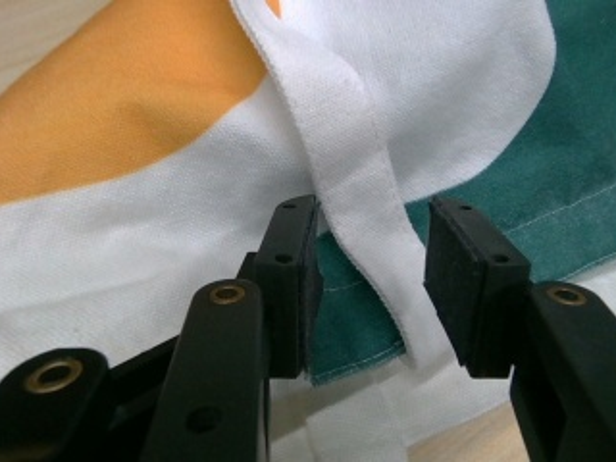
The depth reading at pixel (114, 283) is eleven centimetres.
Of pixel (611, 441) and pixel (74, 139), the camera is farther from pixel (74, 139).
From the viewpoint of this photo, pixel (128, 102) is eleven centimetres away.
